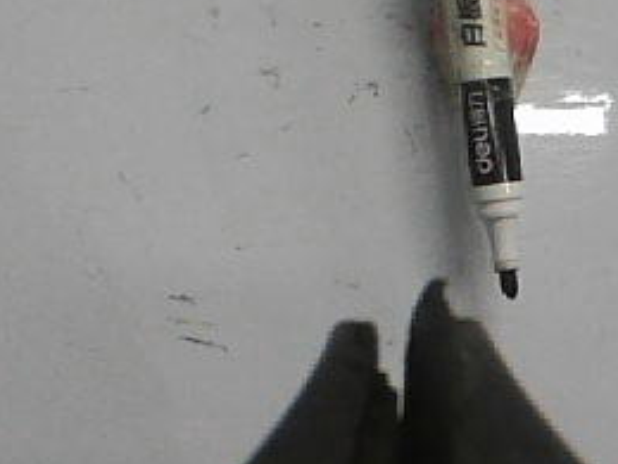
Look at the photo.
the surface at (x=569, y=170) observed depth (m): 0.329
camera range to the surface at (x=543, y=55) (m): 0.329
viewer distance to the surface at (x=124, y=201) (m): 0.342
